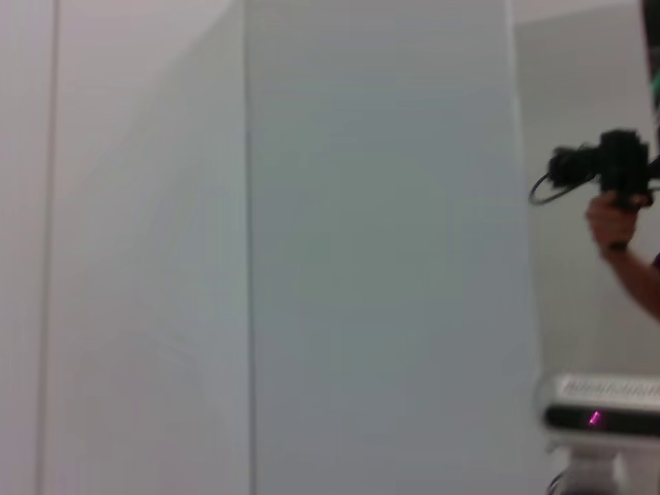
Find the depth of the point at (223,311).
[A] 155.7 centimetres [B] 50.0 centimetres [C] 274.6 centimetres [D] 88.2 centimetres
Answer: D
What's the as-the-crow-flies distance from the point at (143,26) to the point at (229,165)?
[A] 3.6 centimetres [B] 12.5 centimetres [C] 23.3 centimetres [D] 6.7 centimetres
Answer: C
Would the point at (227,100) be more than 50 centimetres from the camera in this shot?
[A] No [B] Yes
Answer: B
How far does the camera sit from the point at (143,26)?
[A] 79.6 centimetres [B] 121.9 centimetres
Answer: A
